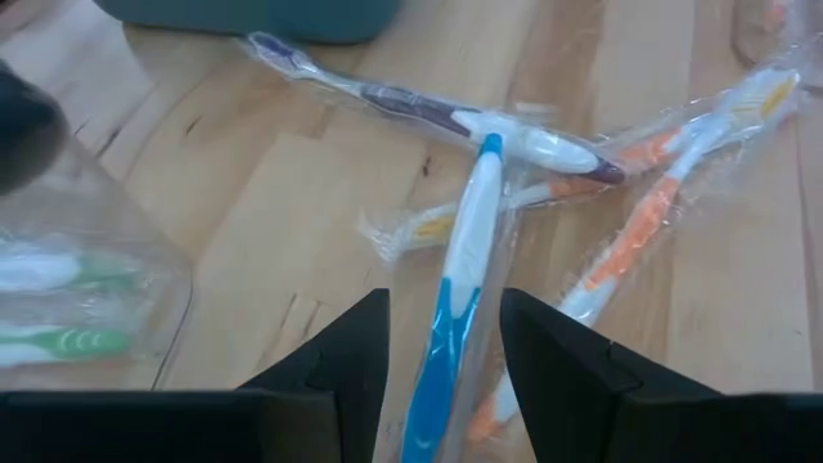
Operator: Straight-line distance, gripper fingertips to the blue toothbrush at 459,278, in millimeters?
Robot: 25
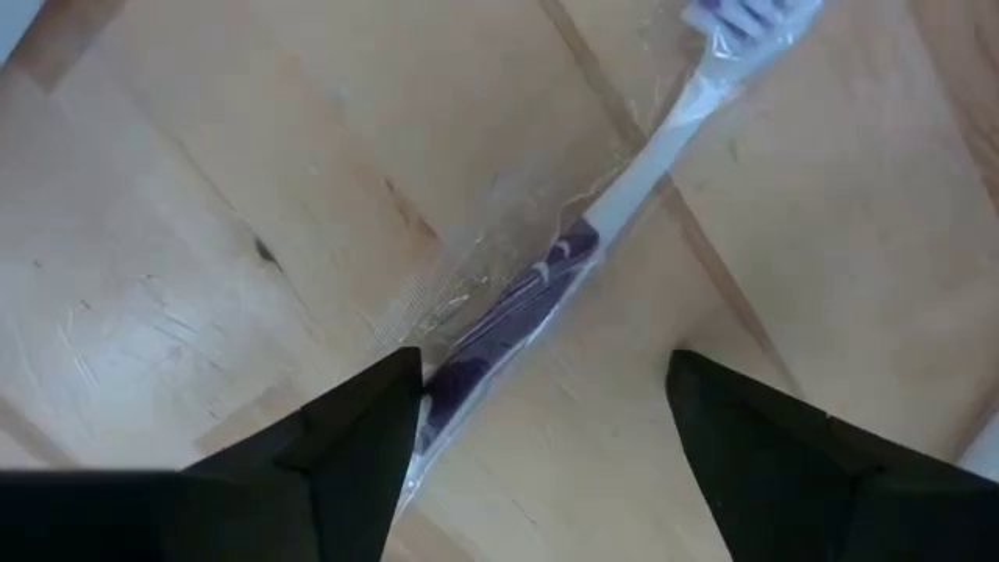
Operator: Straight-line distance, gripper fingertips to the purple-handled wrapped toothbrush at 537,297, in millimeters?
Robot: 22
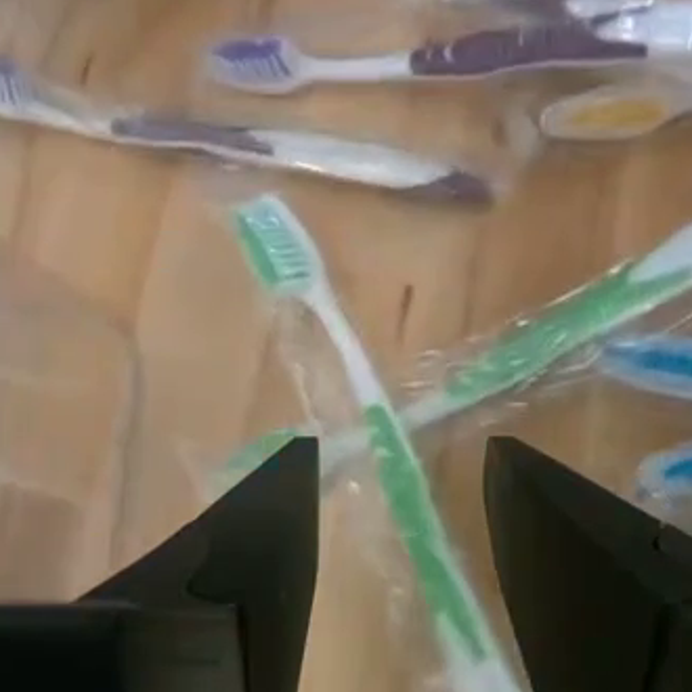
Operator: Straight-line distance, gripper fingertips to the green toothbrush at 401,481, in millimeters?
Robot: 66
